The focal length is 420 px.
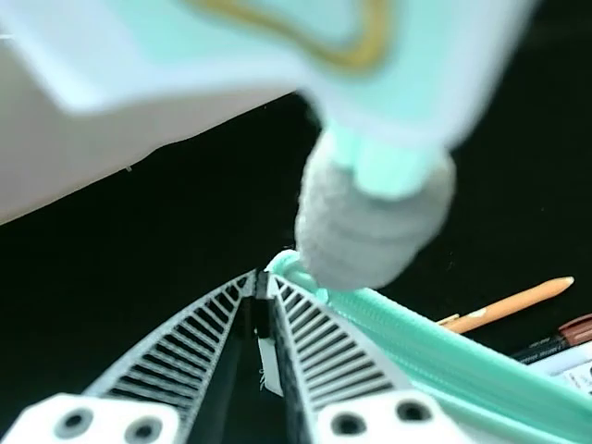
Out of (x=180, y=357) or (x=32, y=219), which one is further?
(x=32, y=219)

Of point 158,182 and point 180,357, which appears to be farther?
point 158,182

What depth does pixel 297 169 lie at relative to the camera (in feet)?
1.44

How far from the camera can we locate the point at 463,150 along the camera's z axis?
0.40 meters

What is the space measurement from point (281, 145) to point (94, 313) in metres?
0.26

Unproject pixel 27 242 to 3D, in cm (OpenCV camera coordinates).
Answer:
(-31.4, 2.5, 49.0)

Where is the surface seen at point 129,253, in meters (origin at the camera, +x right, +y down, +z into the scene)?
(-0.176, 0.034, 0.445)

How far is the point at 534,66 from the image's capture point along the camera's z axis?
1.399 ft

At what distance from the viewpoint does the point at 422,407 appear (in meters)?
0.08

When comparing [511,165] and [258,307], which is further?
[511,165]

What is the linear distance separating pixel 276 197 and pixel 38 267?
11.05 inches

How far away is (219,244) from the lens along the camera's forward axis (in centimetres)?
42.0

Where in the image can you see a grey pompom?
(370, 222)

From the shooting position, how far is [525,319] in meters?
0.32

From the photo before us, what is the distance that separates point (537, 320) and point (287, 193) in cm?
24.4

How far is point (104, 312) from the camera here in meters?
0.42

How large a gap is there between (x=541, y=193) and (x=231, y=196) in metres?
0.29

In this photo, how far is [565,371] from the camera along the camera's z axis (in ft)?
0.97
